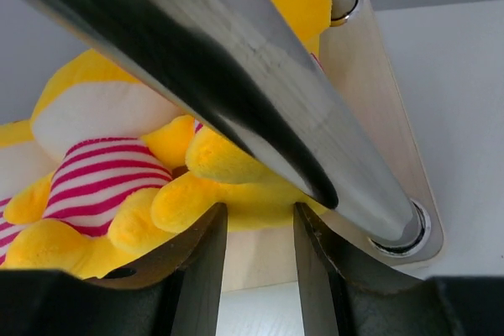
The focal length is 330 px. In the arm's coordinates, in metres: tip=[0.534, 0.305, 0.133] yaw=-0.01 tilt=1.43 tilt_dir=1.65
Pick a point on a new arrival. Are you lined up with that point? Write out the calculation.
New arrival: pixel (100, 180)
Spot straight below the gripper: (260, 208)
Offset right in the image: about -0.099 m
Offset up in the image: about 0.032 m
Image right, in the arm's axes = (cos(yaw), sin(yaw)) = (cos(-0.01), sin(-0.01)) = (1.000, -0.010)
Image up, in the arm's axes = (-sin(yaw), cos(yaw)) = (0.010, 1.000)
Move = offset right * image right + offset up * image up = -0.099 * (1.000, -0.010) + 0.032 * (0.010, 1.000) = (-0.099, 0.033) m
New position = tip + move = (0.534, 0.305) + (-0.099, 0.033) = (0.435, 0.338) m
Length of the move = sqrt((-0.099)^2 + 0.033^2) = 0.104 m
Lined up (within 0.02 m)? 0.104 >= 0.02, so no
